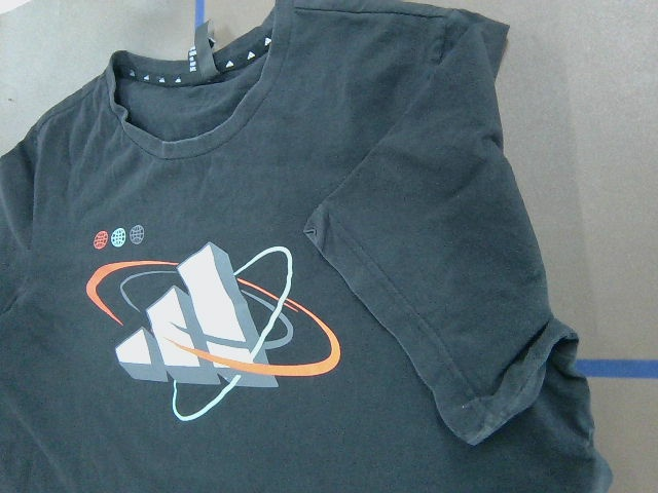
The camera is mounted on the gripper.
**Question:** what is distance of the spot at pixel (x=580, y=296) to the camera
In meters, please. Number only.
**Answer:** 0.273

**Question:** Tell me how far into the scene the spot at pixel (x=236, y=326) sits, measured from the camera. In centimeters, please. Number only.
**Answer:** 37.2

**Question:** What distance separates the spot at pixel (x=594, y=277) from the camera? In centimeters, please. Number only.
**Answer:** 27.1

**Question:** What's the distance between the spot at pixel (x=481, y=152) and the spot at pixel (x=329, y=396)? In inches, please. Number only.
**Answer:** 7.5

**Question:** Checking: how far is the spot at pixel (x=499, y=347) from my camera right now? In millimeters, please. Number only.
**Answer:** 267

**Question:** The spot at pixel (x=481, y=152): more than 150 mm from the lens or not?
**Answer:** yes

